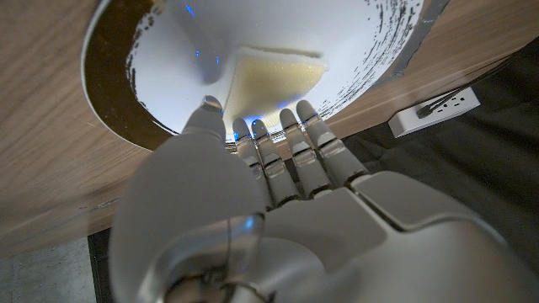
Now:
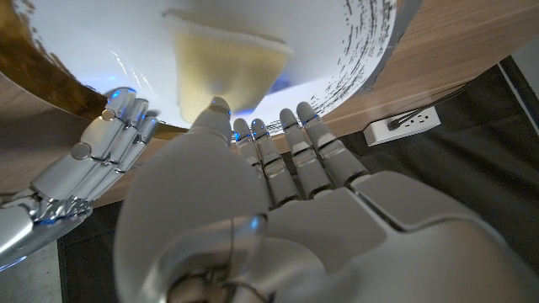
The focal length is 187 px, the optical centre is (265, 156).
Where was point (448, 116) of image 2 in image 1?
[489, 95]
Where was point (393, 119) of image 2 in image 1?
[423, 105]
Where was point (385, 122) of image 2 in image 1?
[413, 110]
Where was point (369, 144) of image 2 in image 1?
[396, 135]
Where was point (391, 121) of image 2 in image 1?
[420, 108]
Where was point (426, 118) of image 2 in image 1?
[462, 100]
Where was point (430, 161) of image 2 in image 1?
[469, 147]
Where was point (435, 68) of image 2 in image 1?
[478, 41]
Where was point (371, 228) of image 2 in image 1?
on the gripper
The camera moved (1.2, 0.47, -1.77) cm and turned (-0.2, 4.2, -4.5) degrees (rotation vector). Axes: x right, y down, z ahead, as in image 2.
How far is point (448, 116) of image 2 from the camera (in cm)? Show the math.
Same point in image 1: (489, 95)
Lens distortion: small, but non-square pixels can throw off triangulation
Estimated depth ≈ 47.9 cm
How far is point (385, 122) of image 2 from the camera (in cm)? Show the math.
Same point in image 1: (413, 110)
Lens distortion: small
Corrected for the turn = (413, 110) rotated by (0.2, -4.2, 4.5) degrees = (395, 122)
Parallax in x = 395 - 385 = 10 px
Pixels from centre = 395 - 265 = 130 px
Depth = (focal length · move right - pixels from centre · move ahead) / parallax = (187 · 1.2 - 130 · (-1.77)) / 10 = (224.4 - (-230.1)) / 10 = 454.5 / 10 = 45.5 cm
